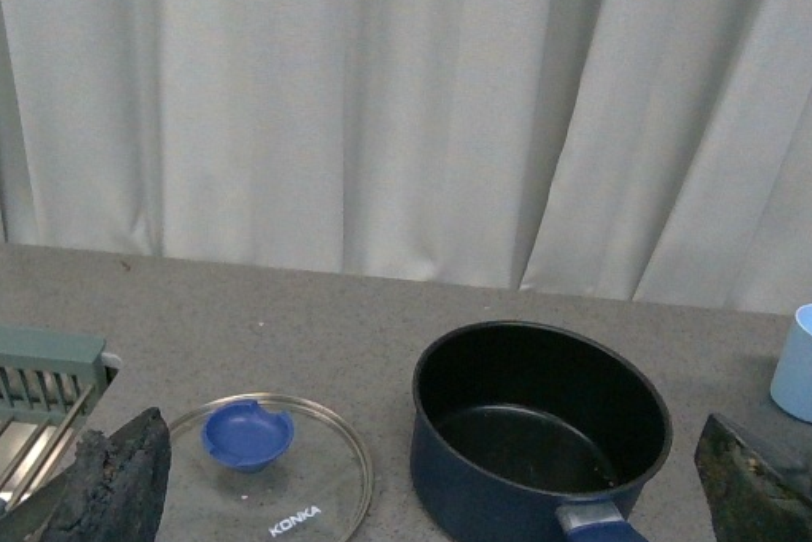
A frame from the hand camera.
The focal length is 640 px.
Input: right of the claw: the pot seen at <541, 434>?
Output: Yes.
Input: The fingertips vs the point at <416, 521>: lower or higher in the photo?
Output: Higher.
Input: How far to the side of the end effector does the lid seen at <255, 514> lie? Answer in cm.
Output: 8.9 left
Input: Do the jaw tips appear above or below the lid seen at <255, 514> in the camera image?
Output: Above.
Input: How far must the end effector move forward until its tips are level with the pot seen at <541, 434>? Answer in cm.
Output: 31.5
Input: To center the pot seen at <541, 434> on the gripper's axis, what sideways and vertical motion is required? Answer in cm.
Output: 12.8 right and 27.0 down
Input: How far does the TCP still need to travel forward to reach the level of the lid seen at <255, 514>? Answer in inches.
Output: 9.1
